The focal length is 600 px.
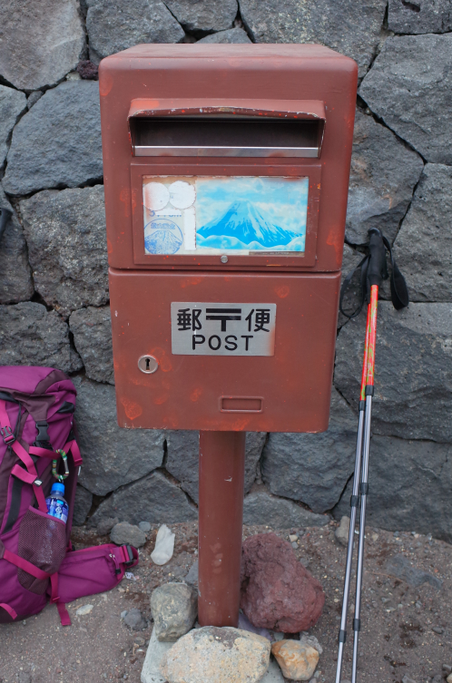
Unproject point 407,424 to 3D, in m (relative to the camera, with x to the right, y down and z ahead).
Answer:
(0.75, 0.34, 2.51)

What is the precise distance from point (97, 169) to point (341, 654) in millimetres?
1916

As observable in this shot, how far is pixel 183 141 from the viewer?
1380 mm

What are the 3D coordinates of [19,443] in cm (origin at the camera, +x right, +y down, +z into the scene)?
(-78, 39, 223)

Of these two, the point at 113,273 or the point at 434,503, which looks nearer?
the point at 113,273

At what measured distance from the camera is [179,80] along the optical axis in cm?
130

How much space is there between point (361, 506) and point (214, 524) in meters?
0.48

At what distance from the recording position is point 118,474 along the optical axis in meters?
2.64

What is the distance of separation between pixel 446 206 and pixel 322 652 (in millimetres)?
1680

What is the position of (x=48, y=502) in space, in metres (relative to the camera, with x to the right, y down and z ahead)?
(-0.70, 0.63, 2.31)

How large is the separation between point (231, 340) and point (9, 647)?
4.98ft

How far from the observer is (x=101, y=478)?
2644 mm

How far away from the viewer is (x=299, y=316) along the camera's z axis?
145 cm

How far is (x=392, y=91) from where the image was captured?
224 centimetres

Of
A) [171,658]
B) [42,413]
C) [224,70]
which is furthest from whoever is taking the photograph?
[42,413]

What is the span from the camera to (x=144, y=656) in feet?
6.85

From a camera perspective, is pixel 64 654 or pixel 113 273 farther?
pixel 64 654

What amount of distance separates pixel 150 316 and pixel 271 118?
52cm

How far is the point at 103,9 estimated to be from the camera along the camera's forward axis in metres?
2.24

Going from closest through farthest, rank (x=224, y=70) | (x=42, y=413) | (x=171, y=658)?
1. (x=224, y=70)
2. (x=171, y=658)
3. (x=42, y=413)

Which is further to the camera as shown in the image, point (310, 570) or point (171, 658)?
point (310, 570)

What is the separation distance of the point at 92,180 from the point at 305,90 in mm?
1261

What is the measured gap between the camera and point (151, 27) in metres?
2.25
